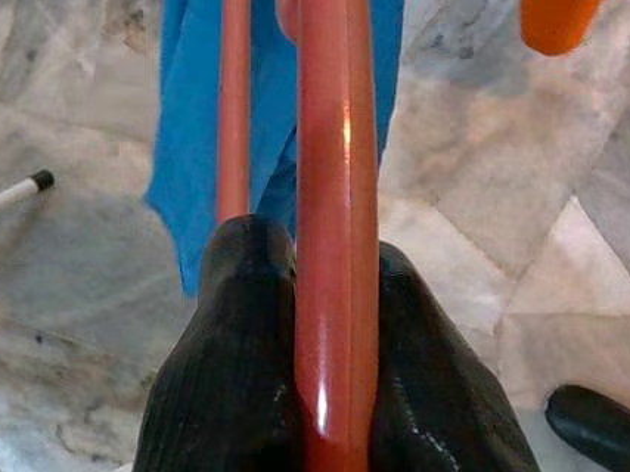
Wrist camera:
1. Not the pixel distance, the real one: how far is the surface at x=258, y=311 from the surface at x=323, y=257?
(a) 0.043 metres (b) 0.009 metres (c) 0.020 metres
(b) 0.009 metres
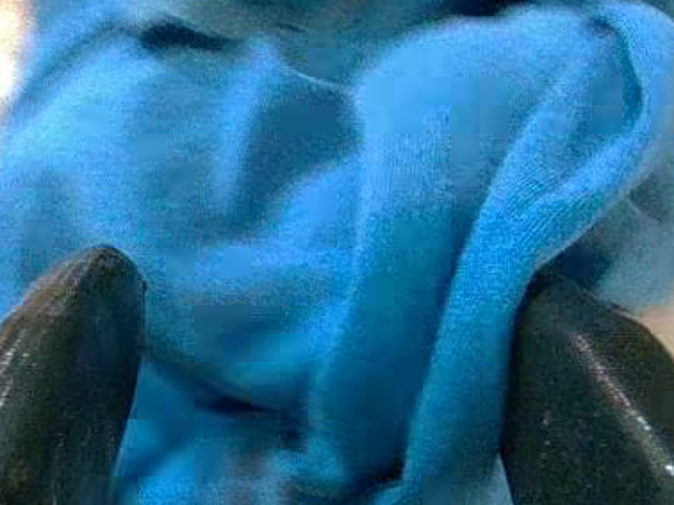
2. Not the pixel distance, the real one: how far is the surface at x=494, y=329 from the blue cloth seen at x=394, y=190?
0.021 metres
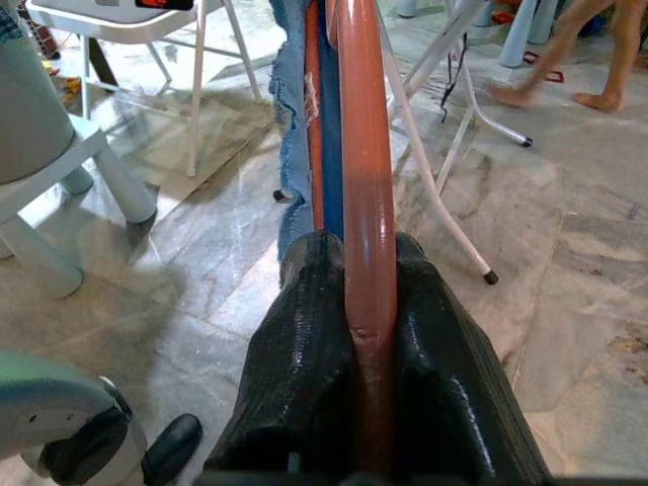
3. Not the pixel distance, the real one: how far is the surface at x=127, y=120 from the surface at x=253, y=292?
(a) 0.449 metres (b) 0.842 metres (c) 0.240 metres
(b) 0.842 metres
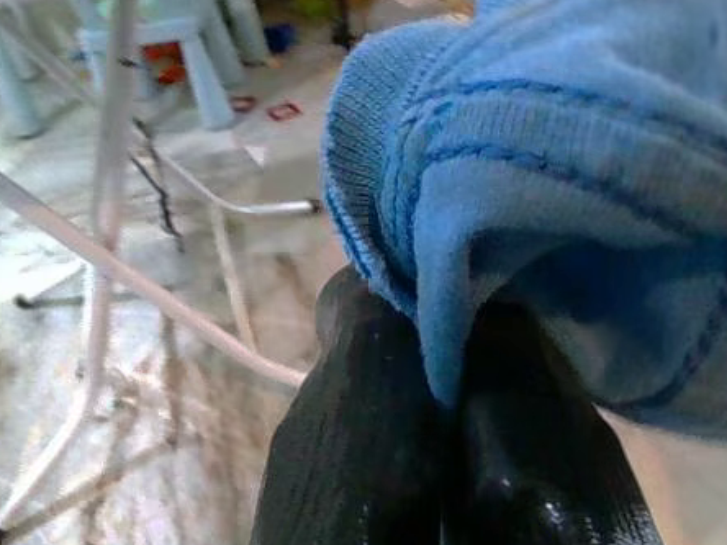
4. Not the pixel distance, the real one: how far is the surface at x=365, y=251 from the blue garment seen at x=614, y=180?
0.026 metres
